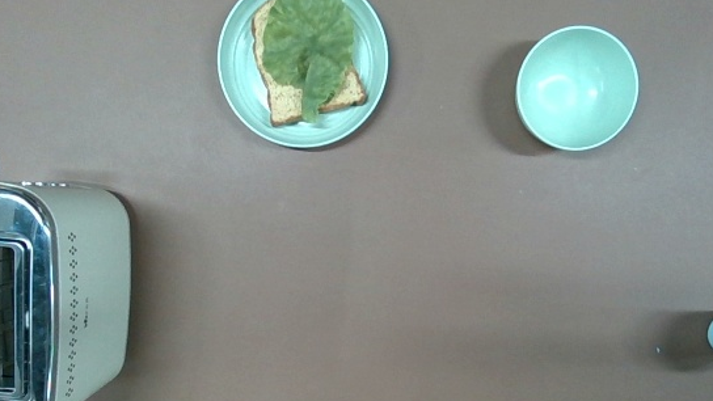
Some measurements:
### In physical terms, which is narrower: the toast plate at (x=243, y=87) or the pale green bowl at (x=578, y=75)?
pale green bowl

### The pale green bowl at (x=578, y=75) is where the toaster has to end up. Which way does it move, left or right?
right

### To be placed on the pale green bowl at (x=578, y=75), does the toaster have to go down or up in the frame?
up

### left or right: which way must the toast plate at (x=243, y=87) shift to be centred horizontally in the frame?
right

